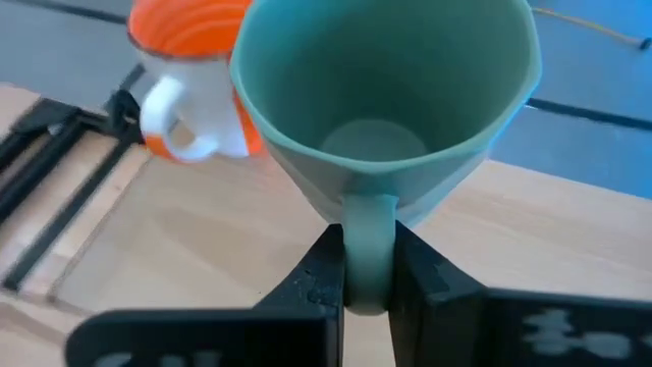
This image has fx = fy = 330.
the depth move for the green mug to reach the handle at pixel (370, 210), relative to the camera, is closer
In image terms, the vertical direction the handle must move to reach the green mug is up.
